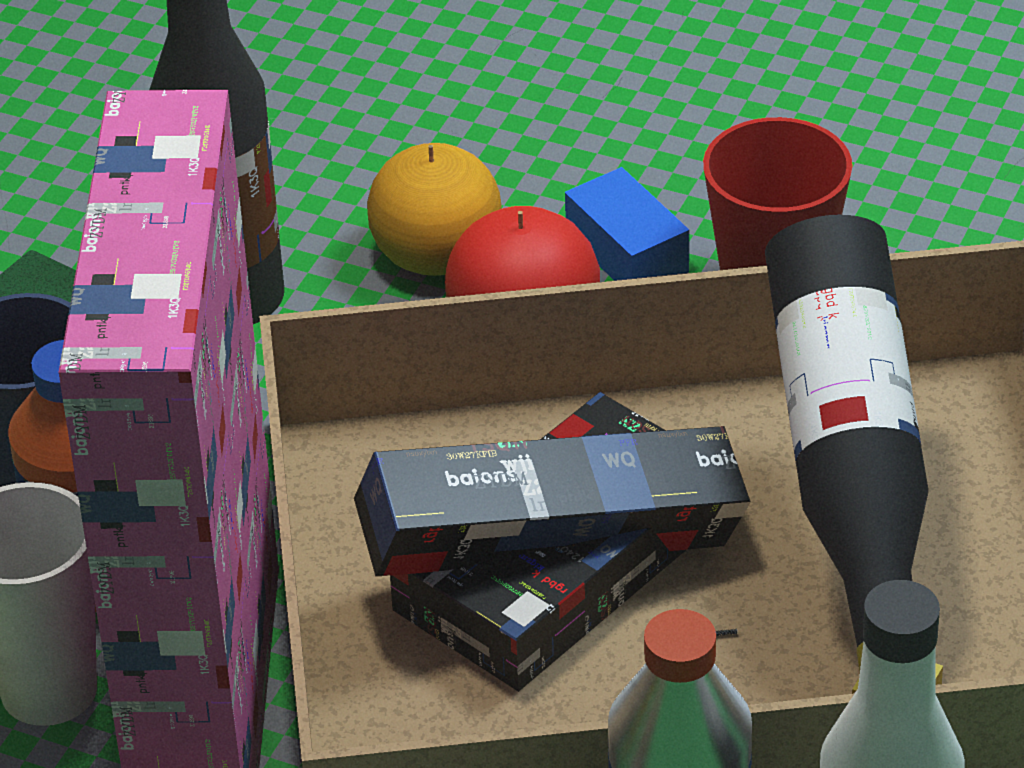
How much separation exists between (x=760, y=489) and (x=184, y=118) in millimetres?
402

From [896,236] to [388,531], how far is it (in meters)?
0.408

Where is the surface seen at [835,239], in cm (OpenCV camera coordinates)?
(15.6, -6.9, 170.7)

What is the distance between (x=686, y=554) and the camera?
176.3 centimetres

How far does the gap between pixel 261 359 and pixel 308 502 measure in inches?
4.56

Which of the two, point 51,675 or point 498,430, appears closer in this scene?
point 51,675

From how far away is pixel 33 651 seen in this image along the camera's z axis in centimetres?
165.3

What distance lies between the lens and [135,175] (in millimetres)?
1520

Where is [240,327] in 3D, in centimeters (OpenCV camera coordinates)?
(-12.3, -2.6, 160.6)

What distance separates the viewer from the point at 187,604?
1.521 m

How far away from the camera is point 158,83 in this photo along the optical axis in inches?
71.36

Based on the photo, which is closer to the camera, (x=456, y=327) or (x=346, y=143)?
(x=456, y=327)

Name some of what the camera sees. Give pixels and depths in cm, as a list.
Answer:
- cup [45, 606]: 163.2 cm

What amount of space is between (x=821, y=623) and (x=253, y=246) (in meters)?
0.372

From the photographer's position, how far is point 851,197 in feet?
6.450

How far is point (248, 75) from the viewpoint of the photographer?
1.813m

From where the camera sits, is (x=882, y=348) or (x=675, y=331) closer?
(x=882, y=348)

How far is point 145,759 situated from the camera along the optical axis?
1.590 meters
